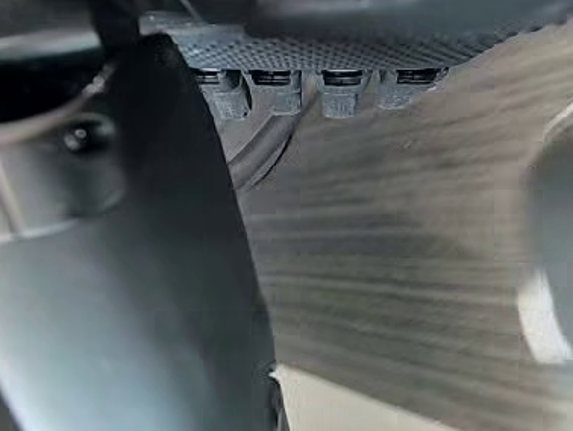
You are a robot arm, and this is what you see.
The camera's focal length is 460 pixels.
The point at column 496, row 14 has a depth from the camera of 3 inches.
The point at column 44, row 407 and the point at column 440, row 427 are 36 inches apart.
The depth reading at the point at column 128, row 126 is 2 inches.
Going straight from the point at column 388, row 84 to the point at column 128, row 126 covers 3 inches.
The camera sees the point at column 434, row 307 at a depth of 34 inches.
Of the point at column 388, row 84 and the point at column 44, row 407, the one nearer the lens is the point at column 44, row 407.
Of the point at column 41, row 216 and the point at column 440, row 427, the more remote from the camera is the point at column 440, row 427.
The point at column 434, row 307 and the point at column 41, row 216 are 34 inches apart.
